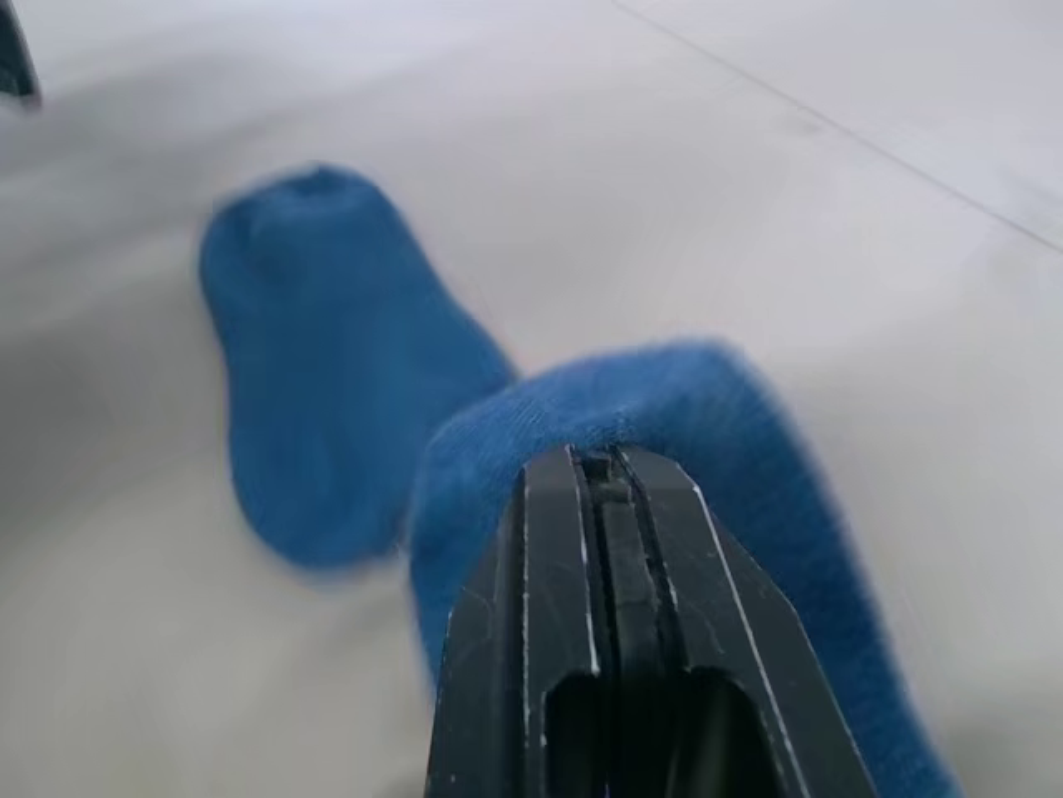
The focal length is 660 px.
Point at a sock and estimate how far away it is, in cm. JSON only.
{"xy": [308, 231], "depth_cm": 23.2}
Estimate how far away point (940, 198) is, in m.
0.244
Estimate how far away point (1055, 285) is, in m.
0.215
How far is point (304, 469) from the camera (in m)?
0.178
